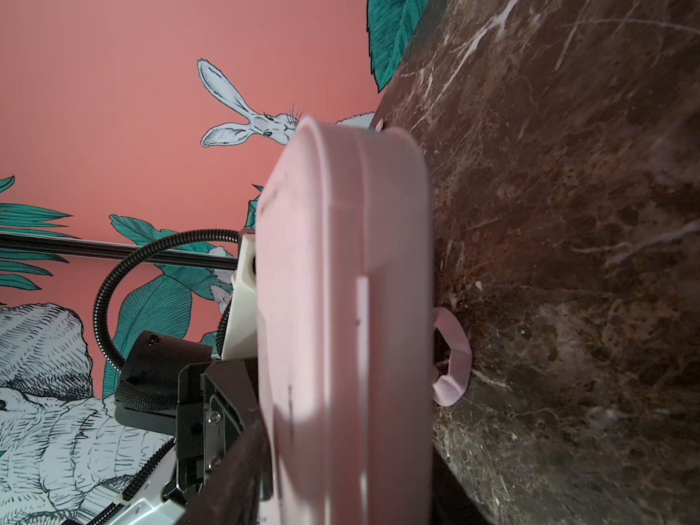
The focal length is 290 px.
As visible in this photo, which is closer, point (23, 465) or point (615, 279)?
point (615, 279)

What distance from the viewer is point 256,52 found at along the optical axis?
433 mm

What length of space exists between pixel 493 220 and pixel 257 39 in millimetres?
405

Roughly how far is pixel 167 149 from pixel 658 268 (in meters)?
0.69

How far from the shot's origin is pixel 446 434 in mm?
249

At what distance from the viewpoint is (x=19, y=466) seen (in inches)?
23.72

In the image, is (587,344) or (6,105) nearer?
(587,344)

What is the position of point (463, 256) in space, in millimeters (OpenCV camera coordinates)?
(93, -4, 255)

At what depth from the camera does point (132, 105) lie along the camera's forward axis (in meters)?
0.48

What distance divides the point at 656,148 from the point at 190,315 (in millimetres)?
978

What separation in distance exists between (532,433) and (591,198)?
0.424 ft

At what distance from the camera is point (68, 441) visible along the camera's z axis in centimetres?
65.0

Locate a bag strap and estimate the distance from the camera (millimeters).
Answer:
(452, 359), 222 millimeters

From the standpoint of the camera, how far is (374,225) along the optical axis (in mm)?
56

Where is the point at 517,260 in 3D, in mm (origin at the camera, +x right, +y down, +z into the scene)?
(110, -1, 205)

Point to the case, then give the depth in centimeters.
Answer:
[344,318], 5.5 centimeters

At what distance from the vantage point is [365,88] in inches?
19.34

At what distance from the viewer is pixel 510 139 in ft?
0.73

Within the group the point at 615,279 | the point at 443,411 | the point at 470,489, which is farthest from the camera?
the point at 443,411
